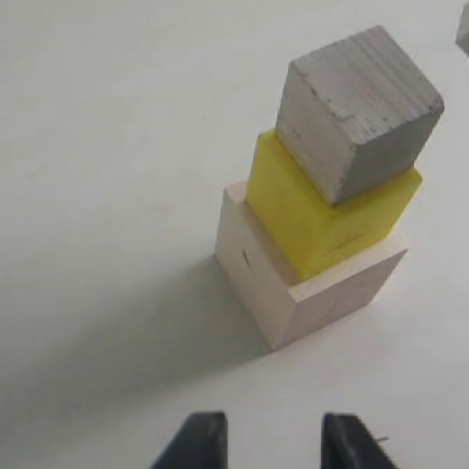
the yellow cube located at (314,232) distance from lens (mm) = 325
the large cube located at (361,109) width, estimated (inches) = 2.6
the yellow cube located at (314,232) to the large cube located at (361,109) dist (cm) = 6.8
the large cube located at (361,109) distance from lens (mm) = 279
